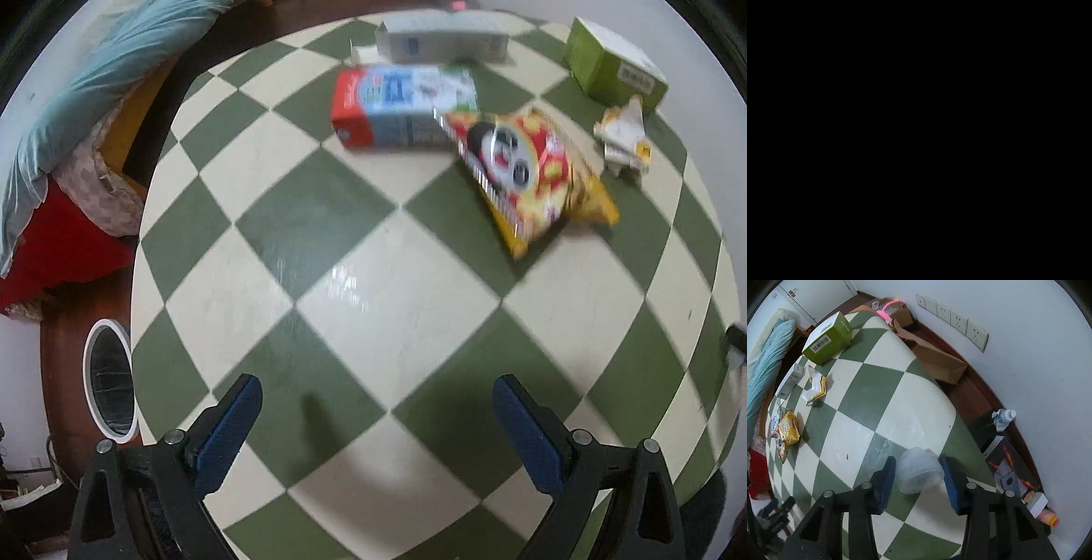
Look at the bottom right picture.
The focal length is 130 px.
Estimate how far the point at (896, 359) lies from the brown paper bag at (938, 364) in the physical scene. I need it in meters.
0.341
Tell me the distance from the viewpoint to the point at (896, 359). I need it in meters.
0.153
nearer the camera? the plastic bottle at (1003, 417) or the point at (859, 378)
point at (859, 378)
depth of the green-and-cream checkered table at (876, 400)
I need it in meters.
0.147
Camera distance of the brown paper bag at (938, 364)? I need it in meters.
0.446
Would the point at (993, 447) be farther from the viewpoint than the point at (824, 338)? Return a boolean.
true
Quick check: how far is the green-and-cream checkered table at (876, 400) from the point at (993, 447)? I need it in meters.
0.430
